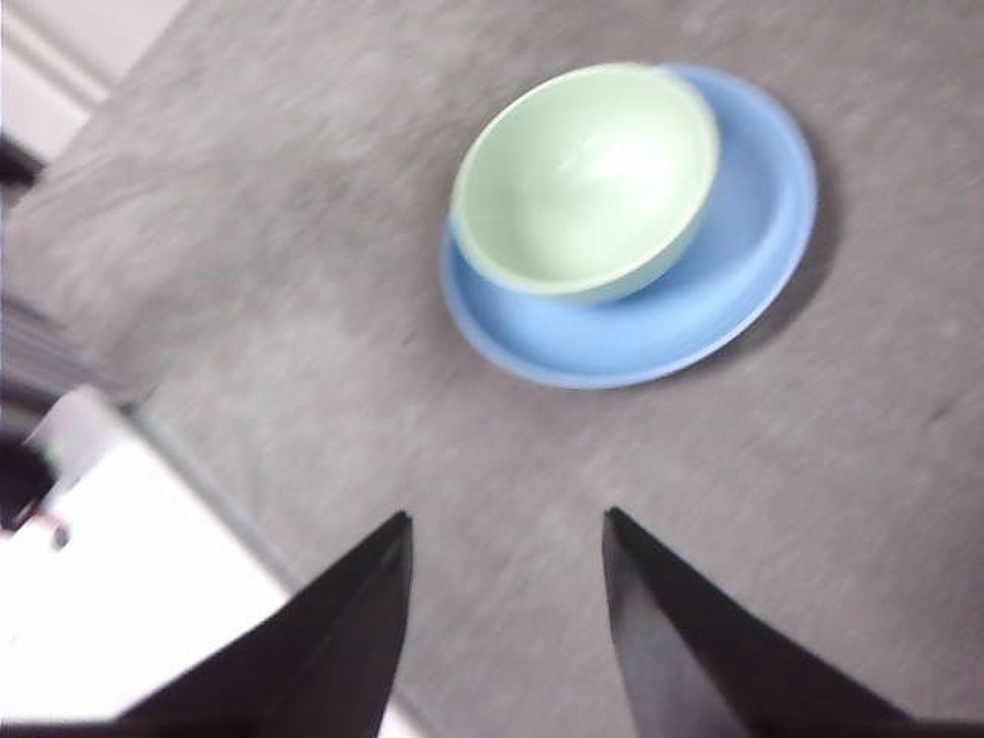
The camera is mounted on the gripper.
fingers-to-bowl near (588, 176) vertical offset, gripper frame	1.2 inches up
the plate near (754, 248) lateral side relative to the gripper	right
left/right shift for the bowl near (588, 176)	1.9 inches right
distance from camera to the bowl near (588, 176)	16.0 inches
